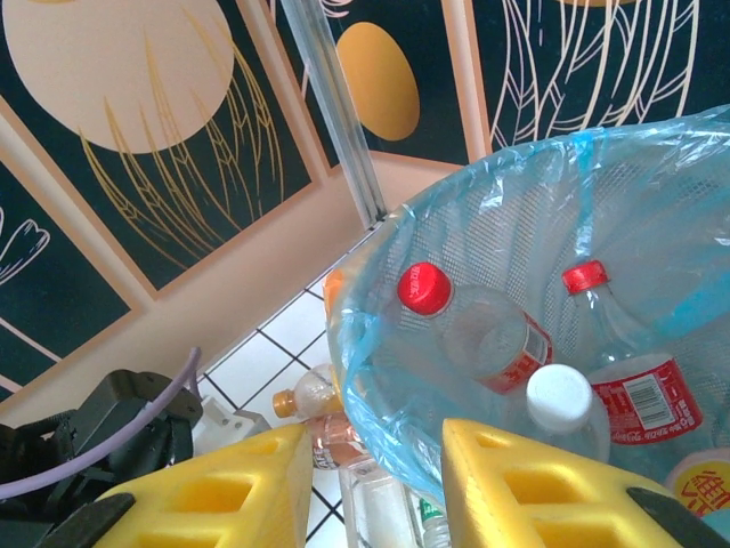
The point at (80, 288) has a depth from the camera of 58.8 cm.
From where the picture was taken, the point at (353, 497) is about 45.5 cm away.
In camera coordinates, the point at (610, 232) has a depth of 33.0 cm.
distance from the point at (155, 156) to the point at (80, 288) is roughly 20.0 cm
Measured from the camera, the point at (155, 156) is 60.1 cm away.
